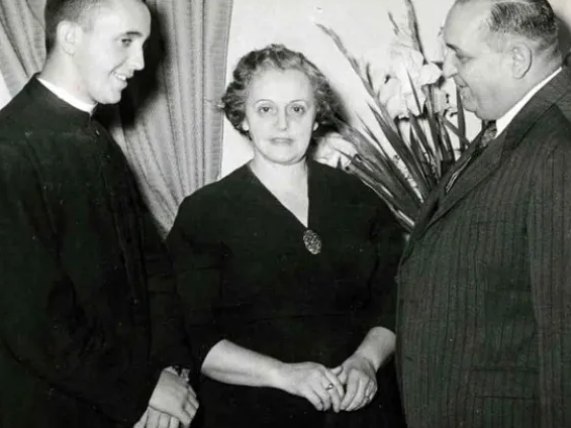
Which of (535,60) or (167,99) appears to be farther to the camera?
(167,99)

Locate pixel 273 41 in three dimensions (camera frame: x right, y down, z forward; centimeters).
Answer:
(-4, -52, 215)

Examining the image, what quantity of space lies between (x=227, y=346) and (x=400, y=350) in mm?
428

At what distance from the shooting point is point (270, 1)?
215cm

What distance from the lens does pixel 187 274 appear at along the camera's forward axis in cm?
178

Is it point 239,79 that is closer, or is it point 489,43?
point 489,43

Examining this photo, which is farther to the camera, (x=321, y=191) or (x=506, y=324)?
(x=321, y=191)

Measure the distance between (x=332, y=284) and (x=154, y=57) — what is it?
835 mm

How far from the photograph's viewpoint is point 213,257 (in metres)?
1.78

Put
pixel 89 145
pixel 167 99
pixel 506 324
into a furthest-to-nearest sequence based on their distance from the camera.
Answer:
pixel 167 99 > pixel 89 145 > pixel 506 324

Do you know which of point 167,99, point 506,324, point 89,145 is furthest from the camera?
point 167,99

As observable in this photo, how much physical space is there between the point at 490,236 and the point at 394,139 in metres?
0.66

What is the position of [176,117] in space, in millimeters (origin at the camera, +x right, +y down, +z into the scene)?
(-312, -276, 2057)

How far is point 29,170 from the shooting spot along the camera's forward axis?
154cm

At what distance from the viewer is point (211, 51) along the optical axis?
6.82ft

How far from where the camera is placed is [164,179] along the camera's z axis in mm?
2053

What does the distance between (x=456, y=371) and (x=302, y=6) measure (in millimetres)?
1219

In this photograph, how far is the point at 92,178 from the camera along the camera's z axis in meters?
1.65

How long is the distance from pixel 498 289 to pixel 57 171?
3.18 feet

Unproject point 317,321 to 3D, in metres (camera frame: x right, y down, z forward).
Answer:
(0.08, 0.27, 1.77)

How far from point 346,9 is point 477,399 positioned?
126 centimetres

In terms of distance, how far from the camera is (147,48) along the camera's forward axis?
80.4 inches

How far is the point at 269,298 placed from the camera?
1.75 meters
